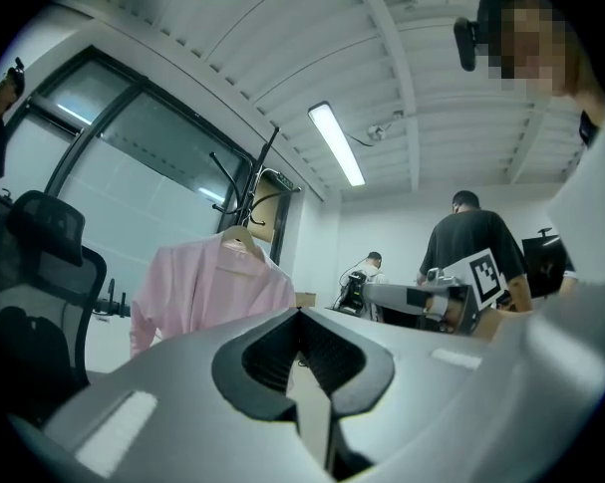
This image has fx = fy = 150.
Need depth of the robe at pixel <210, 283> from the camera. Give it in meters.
0.384 meters
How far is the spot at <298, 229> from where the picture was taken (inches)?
86.5 inches
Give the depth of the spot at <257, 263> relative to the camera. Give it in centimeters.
47.3 centimeters
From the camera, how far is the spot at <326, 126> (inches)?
45.0 inches
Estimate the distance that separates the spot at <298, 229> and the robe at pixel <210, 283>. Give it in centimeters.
184.7 centimeters
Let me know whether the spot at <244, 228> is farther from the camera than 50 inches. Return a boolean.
false
